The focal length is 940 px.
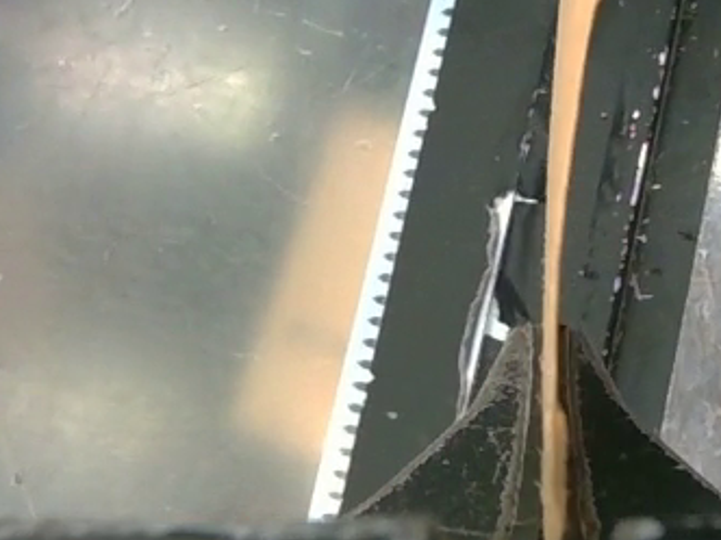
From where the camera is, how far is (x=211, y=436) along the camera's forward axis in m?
0.504

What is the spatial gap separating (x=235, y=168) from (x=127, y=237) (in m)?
0.072

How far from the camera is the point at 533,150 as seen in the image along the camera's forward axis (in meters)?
0.455

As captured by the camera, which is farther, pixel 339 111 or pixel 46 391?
pixel 46 391

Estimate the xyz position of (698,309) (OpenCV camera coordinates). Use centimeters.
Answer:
(15.6, 1.8, 41.5)

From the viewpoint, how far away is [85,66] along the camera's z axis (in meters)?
0.570

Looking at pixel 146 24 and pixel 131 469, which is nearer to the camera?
pixel 131 469

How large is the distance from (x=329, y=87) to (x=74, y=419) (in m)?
0.221

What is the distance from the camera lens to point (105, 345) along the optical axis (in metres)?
0.538

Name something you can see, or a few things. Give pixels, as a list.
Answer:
- wooden spoon [578, 87]

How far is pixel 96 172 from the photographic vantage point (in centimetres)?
55.6

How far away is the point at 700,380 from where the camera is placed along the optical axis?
41.0 centimetres

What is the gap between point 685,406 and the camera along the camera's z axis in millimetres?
412

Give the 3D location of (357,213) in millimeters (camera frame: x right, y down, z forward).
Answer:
(1, -29, 489)

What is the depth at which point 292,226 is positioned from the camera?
503 mm

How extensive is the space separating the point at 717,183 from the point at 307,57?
22.8cm

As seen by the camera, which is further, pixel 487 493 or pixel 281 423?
pixel 281 423

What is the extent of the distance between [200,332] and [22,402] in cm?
11.1
